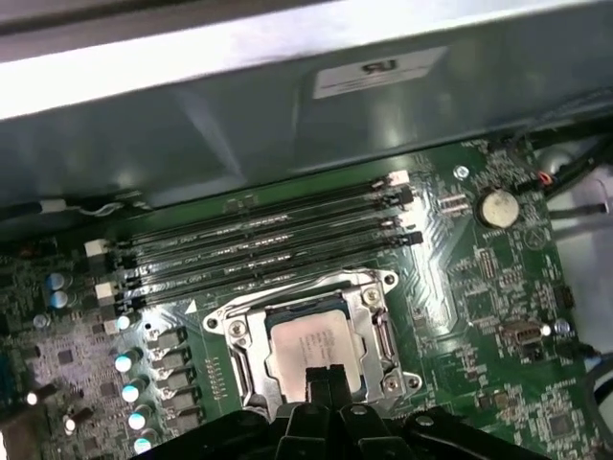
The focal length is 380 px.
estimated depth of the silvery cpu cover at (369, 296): 19.4 cm
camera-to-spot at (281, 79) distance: 8.0 cm
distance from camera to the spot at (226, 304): 19.4 cm
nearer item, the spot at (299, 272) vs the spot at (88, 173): the spot at (88, 173)
